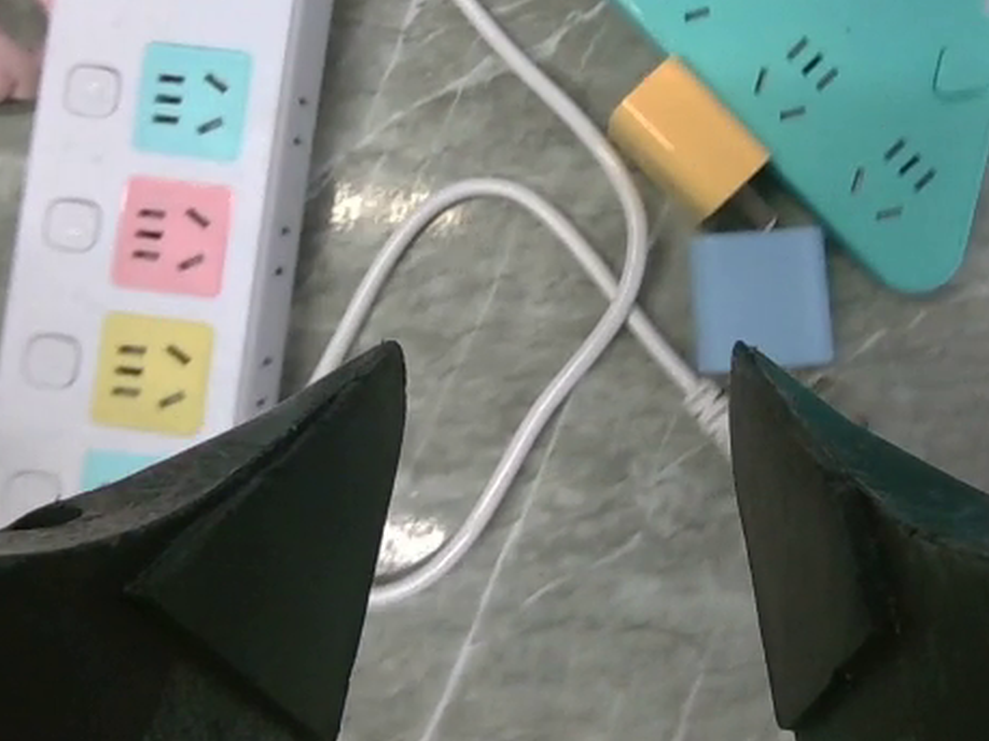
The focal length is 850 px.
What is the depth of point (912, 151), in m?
0.252
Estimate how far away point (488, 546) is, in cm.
28.1
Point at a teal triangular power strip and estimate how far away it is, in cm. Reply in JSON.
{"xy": [845, 3], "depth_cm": 25.1}
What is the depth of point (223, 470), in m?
0.090
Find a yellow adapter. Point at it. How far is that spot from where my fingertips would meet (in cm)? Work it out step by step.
Where the fingertips would meet: at (560, 367), depth ≈ 14.9 cm
Yellow adapter: at (673, 128), depth ≈ 24.5 cm
Forward = object depth - fingertip depth = 24.5 - 14.9 = 9.6 cm
Right of the fingertips ≈ 2.9 cm
Down from the fingertips ≈ -5.7 cm
Straight-line distance = √(forward² + right² + down²) = √(9.6² + 2.9² + (-5.7)²) = 11.5 cm
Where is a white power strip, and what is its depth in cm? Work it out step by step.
Position in the image: (166, 186)
Edge pixels: (23, 206), (296, 248)
Size in the image = √((296 - 23)² + (248 - 206)²) = 276 px
True size ≈ 8.2 cm
Distance = focal length · true size / size in the image = 850 · 8.2 / 276 = 25.3 cm
